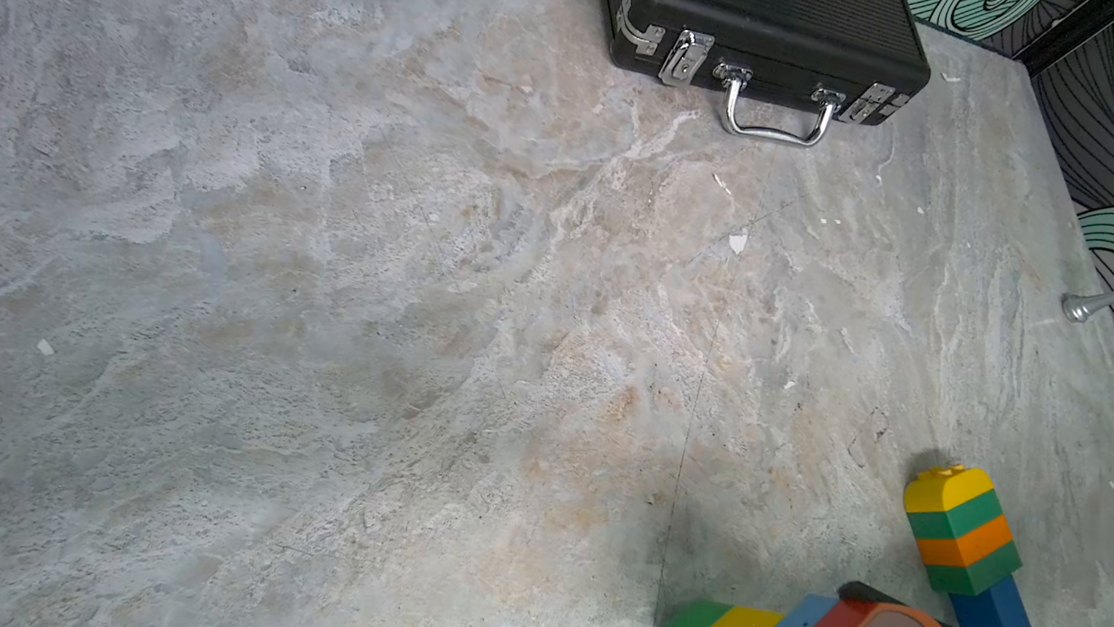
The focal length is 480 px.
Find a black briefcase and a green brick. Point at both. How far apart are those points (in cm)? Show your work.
Black briefcase: at (774, 21), depth ~ 36.3 cm
Green brick: at (960, 580), depth ~ 35.0 cm
Difference in the image plane ~ 41.2 cm
Depth difference = 36.3 - 35.0 = 1.3 cm
Straight-line distance = sqrt(difference in the image plane**2 + depth difference**2) = sqrt(41.2**2 + 1.3**2) = 41.2 cm
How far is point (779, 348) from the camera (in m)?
0.372
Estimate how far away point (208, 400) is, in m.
0.229
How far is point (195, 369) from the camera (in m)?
0.230
